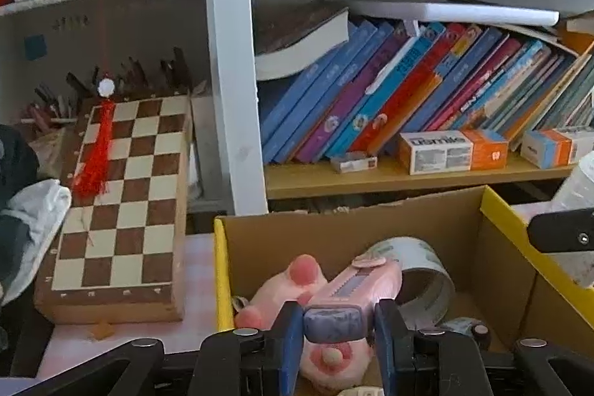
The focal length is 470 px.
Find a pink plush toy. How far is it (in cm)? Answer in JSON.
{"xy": [301, 279], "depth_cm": 34.6}
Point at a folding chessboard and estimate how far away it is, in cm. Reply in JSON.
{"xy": [114, 262], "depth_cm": 39.4}
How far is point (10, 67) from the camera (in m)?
0.62
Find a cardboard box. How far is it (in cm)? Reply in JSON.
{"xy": [422, 152], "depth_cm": 59.3}
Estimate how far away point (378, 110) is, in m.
0.62
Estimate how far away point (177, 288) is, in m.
0.41
